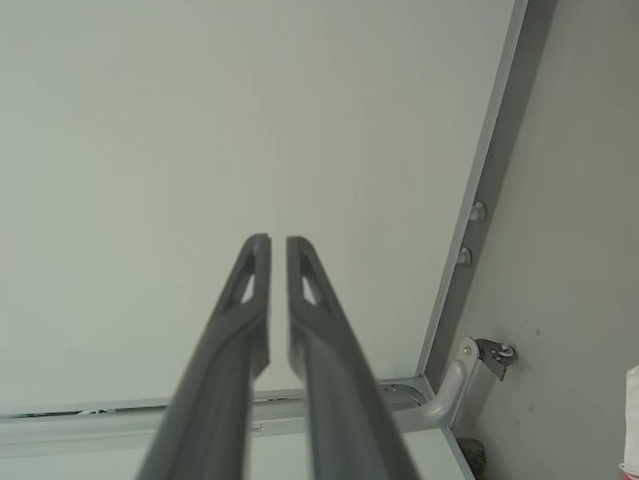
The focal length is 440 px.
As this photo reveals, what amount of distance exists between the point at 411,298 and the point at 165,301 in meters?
0.472

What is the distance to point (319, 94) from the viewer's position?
0.632 meters

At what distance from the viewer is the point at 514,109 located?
75.8cm

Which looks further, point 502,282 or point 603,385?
point 502,282

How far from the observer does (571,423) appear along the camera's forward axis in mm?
690

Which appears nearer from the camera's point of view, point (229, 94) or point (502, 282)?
point (229, 94)

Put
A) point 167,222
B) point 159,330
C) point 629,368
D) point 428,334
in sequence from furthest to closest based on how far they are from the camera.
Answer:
point 428,334
point 159,330
point 167,222
point 629,368

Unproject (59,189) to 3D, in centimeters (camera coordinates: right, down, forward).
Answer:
(-39.9, -7.7, 61.9)

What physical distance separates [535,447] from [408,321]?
0.288 m

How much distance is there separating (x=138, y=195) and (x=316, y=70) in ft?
1.096

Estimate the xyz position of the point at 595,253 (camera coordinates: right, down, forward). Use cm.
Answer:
(36.8, 1.7, 63.0)

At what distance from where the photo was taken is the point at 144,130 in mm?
605

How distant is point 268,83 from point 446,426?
712mm

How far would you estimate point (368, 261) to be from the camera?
32.16 inches

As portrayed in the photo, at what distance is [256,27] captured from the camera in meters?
0.564

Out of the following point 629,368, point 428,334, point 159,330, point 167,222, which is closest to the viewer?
point 629,368

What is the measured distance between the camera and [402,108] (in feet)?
2.197

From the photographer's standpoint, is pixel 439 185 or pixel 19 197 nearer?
pixel 19 197

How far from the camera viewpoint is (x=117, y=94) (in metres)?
0.569

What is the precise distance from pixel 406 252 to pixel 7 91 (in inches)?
27.17

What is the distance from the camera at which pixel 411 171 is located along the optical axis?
2.401ft

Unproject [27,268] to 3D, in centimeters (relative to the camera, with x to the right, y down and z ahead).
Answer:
(-48.7, 5.0, 67.1)

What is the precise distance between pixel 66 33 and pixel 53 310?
1.546 feet
